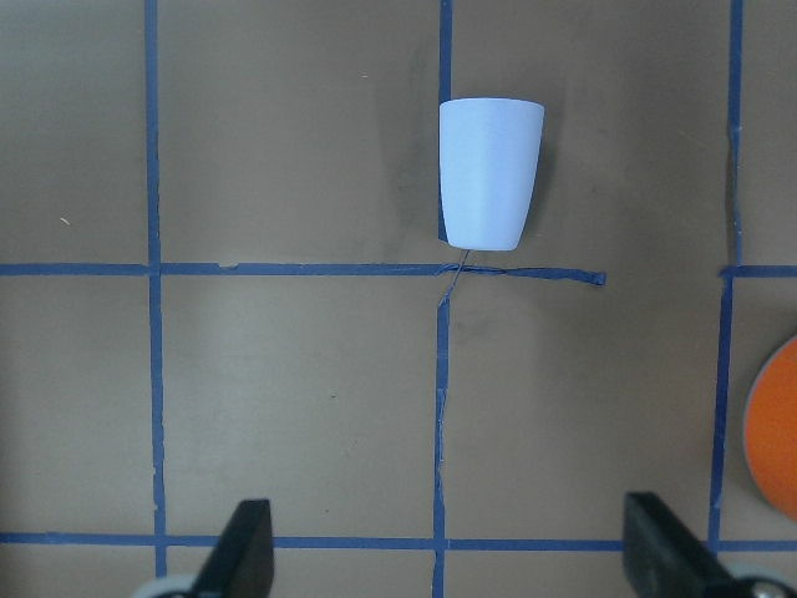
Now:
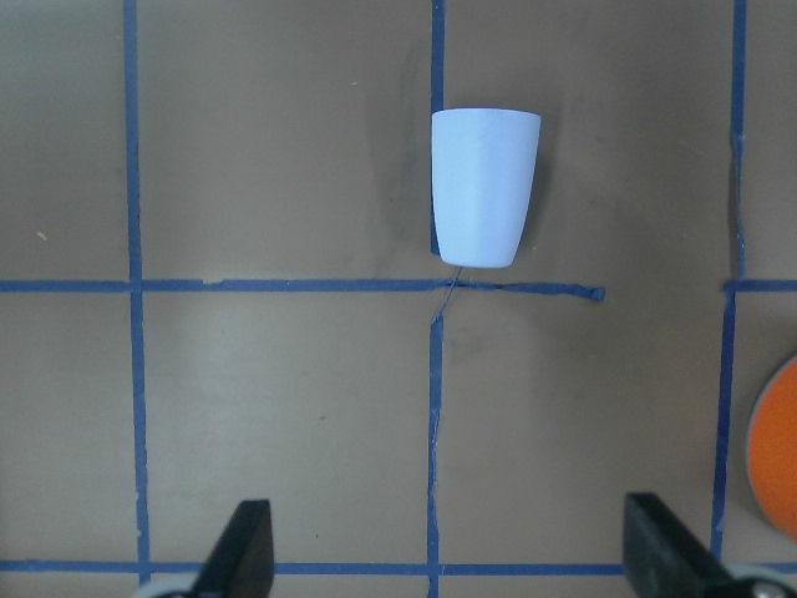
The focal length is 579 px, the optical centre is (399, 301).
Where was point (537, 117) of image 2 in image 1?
[540, 107]
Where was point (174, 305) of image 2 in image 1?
[192, 288]
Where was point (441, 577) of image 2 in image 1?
[447, 551]
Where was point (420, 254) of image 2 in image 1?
[428, 240]
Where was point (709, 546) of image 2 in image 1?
[707, 528]
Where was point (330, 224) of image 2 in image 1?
[342, 211]
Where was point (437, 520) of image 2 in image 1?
[443, 497]
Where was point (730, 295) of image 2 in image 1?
[727, 281]
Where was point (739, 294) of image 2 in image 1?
[736, 279]
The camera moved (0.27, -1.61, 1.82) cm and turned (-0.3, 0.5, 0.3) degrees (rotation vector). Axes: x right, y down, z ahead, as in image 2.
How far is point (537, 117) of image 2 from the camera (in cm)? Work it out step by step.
In image 1: (540, 107)
Lens distortion: small
Corrected for the turn = (540, 107) rotated by (0.3, -0.5, -0.3) degrees = (534, 103)
Disparity in y = 103 - 117 = -14 px
Pixels from centre = 103 - 301 = -198 px
Depth = (focal length · move down - pixels from centre · move ahead) / disparity = (579 · (-1.61) - (-198) · 1.82) / (-14) = (-932.19 - (-360.36)) / (-14) = -571.83 / (-14) = 40.8 cm
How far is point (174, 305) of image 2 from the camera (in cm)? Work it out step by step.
In image 1: (192, 288)
Lens distortion: small
Corrected for the turn = (192, 288) rotated by (0.3, -0.5, -0.3) degrees = (186, 286)
Disparity in y = 286 - 305 = -19 px
Pixels from centre = 286 - 301 = -15 px
Depth = (focal length · move down - pixels from centre · move ahead) / disparity = (579 · (-1.61) - (-15) · 1.82) / (-19) = (-932.19 - (-27.3)) / (-19) = -904.89 / (-19) = 47.6 cm
